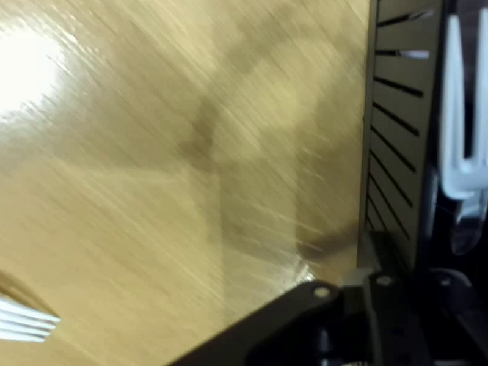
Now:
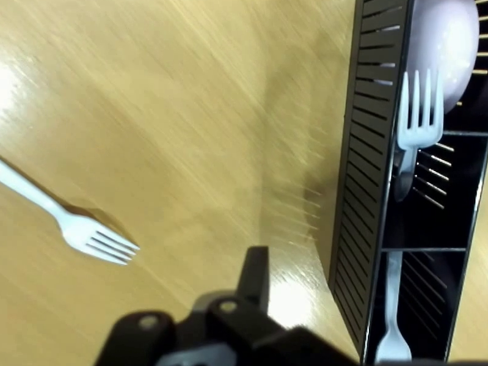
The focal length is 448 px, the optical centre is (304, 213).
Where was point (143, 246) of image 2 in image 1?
[65, 316]
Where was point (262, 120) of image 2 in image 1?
[225, 126]
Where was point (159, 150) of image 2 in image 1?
[66, 178]
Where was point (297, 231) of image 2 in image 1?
hidden
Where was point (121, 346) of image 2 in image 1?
on the gripper
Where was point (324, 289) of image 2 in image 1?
hidden
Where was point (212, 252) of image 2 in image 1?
[168, 321]
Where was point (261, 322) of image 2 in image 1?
on the gripper
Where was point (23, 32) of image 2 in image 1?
out of view
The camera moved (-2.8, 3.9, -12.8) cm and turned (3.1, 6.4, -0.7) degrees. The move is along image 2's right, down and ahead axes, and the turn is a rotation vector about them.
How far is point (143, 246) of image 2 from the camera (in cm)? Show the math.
Match in image 1: (65, 316)
Lens distortion: small
With the camera's turn undone = (65, 316) rotated by (-3.1, -6.4, 0.7) degrees = (-9, 347)
Disparity in x = -9 - 143 = -152 px
Pixels from centre = -9 - 304 = -313 px
Depth = (focal length * move right - pixels from centre * move ahead) / disparity = (448 * (-2.8) - (-313) * (-12.8)) / (-152) = (-1254.4 - 4006.4) / (-152) = -5260.8 / (-152) = 34.6 cm
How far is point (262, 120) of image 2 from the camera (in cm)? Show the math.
Match in image 1: (225, 126)
Lens distortion: small
With the camera's turn undone = (225, 126) rotated by (-3.1, -6.4, 0.7) degrees = (174, 148)
Disparity in x = 174 - 262 = -88 px
Pixels from centre = 174 - 304 = -130 px
Depth = (focal length * move right - pixels from centre * move ahead) / disparity = (448 * (-2.8) - (-130) * (-12.8)) / (-88) = (-1254.4 - 1664) / (-88) = -2918.4 / (-88) = 33.2 cm
